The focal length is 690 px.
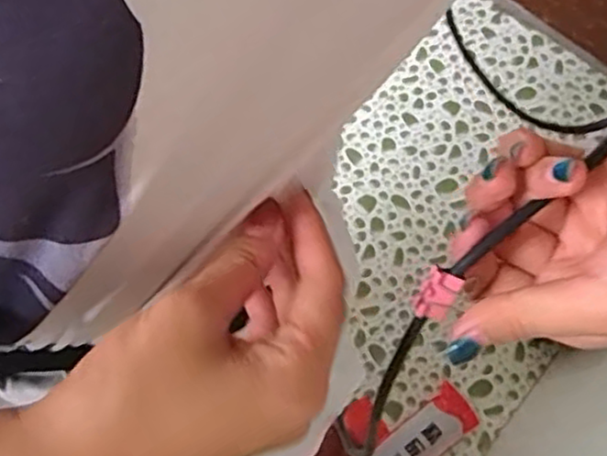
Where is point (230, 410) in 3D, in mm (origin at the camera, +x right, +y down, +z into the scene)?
(-22, 54, 202)

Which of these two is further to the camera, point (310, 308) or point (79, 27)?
point (310, 308)

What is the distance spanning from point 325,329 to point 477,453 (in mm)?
1108

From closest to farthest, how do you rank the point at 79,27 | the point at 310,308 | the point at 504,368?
the point at 79,27
the point at 310,308
the point at 504,368

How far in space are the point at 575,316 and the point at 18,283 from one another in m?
0.180

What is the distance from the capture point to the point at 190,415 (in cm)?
19.9

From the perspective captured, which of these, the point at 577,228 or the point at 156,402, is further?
the point at 577,228

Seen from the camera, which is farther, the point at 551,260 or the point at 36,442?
the point at 551,260

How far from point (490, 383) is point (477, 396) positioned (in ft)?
0.124

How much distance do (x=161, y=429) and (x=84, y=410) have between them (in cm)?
2.3

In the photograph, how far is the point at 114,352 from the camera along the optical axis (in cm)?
20.5

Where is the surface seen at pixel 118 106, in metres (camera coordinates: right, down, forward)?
(-0.041, -0.027, 0.152)

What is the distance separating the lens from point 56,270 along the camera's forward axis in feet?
0.714

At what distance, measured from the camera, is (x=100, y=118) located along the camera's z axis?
15.3cm

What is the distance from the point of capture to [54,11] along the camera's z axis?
0.128 meters

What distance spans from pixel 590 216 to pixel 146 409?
0.168 m

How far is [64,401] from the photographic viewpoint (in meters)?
0.198

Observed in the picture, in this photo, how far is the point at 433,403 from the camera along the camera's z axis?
1.246 metres

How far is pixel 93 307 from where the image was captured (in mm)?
257

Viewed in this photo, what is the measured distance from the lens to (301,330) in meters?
0.222

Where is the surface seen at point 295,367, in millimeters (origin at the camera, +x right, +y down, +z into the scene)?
(-2, 43, 213)

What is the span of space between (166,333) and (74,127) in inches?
3.07

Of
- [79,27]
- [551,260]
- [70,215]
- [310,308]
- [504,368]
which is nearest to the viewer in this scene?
[79,27]
